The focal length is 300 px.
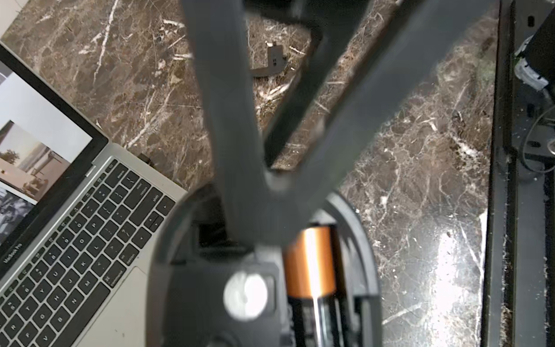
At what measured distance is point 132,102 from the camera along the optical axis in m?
0.384

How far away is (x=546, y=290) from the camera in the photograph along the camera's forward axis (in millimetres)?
246

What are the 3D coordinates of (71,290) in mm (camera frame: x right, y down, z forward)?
(-203, 109, 278)

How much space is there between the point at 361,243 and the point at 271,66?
0.334 metres

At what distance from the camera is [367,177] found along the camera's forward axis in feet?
0.994

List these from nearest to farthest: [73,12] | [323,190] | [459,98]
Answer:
[323,190] < [459,98] < [73,12]

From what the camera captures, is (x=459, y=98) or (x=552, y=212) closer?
(x=552, y=212)

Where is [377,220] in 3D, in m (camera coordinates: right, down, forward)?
(0.093, 0.042, 0.283)

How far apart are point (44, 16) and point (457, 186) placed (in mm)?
637

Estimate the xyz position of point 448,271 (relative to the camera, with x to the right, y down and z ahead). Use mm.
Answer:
(145, 80, 257)

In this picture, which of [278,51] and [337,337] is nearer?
[337,337]

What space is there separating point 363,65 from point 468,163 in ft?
0.957

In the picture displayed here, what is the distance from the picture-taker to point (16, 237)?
11.71 inches

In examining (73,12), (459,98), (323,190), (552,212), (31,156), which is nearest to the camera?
(323,190)

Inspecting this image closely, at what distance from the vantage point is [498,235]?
266mm

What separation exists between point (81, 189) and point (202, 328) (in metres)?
0.332

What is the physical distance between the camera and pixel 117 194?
0.317 meters

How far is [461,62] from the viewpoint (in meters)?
0.349

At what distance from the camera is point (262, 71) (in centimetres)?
37.6

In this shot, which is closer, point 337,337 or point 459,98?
point 337,337

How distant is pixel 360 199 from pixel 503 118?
164 millimetres

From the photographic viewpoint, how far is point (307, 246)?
0.242 ft

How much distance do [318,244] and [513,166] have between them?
0.301 metres
